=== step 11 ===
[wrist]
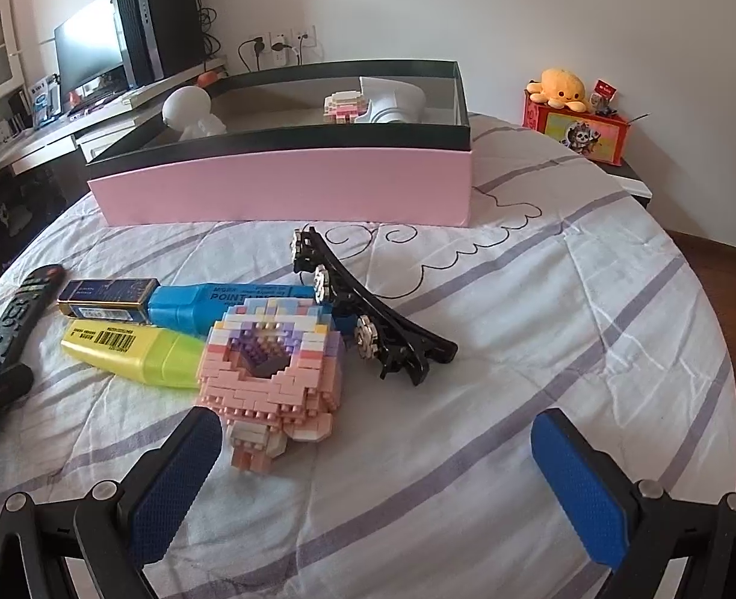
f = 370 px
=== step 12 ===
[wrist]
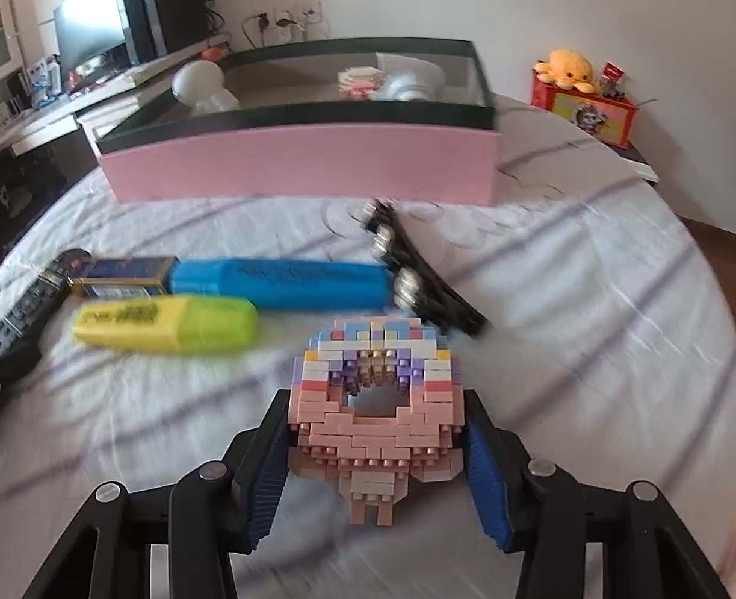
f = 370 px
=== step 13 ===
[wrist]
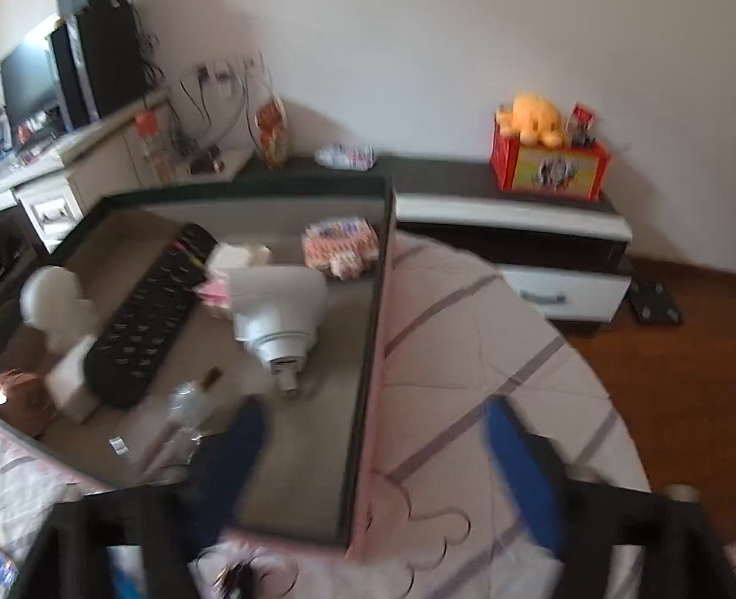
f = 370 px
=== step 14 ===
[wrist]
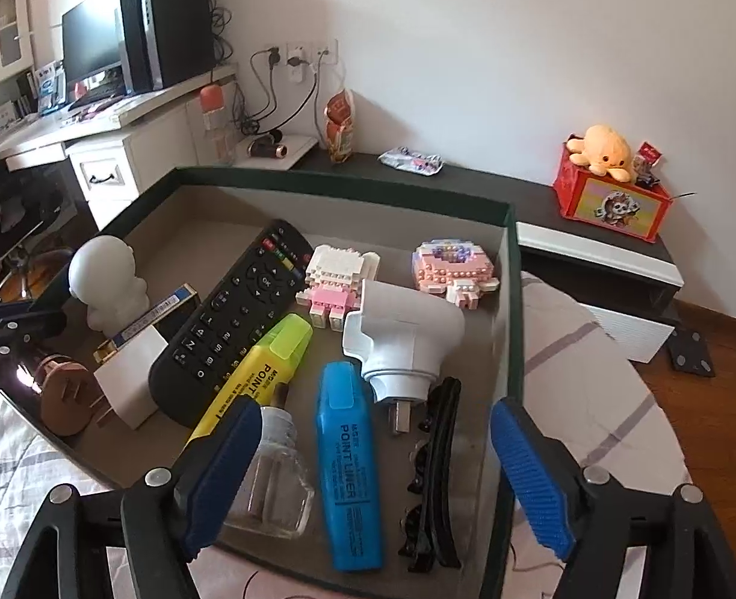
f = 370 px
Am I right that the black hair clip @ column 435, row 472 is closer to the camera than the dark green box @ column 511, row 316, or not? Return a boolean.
True
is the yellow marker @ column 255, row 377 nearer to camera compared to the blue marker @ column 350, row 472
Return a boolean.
False
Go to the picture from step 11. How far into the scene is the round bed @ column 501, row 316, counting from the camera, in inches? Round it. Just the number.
6
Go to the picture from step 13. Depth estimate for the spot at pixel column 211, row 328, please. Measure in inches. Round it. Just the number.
9
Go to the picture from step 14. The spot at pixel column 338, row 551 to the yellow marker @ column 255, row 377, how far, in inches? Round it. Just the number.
4
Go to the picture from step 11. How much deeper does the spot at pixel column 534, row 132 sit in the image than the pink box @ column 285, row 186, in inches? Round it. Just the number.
4
